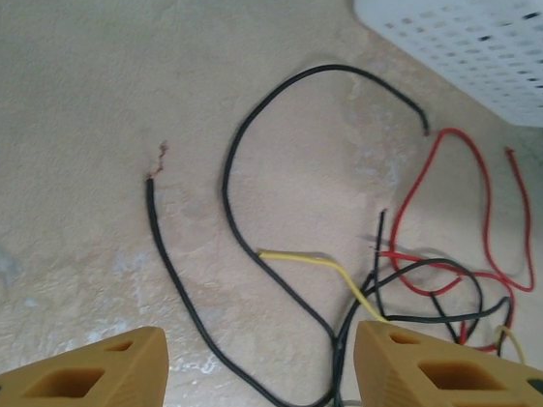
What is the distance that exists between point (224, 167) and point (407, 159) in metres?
0.139

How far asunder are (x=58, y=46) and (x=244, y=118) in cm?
8.9

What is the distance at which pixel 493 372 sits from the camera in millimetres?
67

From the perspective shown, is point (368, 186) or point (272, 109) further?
point (368, 186)

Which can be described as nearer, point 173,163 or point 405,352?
point 405,352

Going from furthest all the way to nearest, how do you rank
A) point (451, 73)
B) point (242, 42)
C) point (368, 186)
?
point (451, 73), point (368, 186), point (242, 42)

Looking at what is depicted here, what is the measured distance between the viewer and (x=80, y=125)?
155mm

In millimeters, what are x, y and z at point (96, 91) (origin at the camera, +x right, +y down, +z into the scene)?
(-76, -48, 158)

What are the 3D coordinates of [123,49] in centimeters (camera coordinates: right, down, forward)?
(-6.6, -6.9, 16.5)

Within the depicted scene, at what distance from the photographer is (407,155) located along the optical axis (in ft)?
0.859

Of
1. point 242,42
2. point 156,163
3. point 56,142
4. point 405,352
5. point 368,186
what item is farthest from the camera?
point 368,186

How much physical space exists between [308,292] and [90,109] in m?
0.145

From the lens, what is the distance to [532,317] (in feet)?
1.123

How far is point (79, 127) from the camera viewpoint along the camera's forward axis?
0.507 ft

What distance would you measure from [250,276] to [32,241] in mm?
100

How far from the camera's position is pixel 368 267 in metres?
0.239

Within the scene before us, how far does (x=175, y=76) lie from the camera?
0.177 meters

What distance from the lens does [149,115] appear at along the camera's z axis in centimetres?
17.0

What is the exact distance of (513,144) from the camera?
335mm

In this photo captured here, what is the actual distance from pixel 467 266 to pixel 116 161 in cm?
26.3

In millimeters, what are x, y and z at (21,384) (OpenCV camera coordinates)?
(-44, 32, 64)

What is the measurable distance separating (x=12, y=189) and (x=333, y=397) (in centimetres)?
19.4

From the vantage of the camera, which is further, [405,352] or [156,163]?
[156,163]
